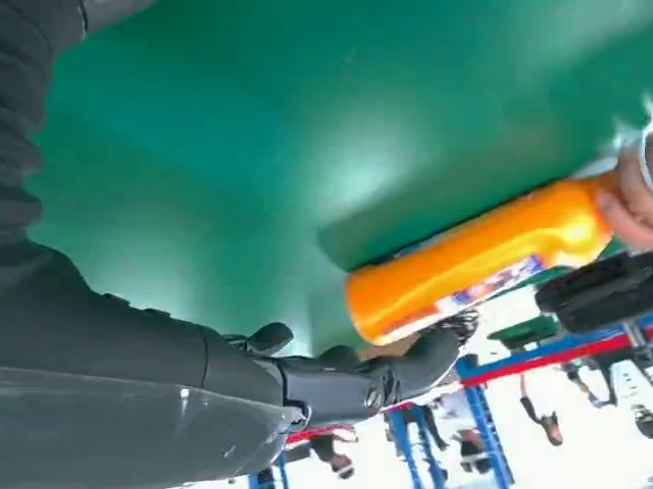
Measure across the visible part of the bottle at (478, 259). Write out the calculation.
Real size ~ 23.0 cm
Endpoints: (350, 311), (598, 211)
Size in the image = sqrt((598 - 350)**2 + (311 - 211)**2) = 267 px
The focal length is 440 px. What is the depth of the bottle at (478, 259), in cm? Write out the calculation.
Distance from the camera = focal length * real size / size in the image = 440 * 23.0 / 267 = 37.9 cm
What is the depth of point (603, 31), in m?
0.23
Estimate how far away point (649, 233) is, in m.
0.35
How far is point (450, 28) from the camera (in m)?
0.20
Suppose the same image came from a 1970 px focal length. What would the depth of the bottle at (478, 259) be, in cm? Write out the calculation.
Distance from the camera = focal length * real size / size in the image = 1970 * 23.0 / 267 = 169.7 cm
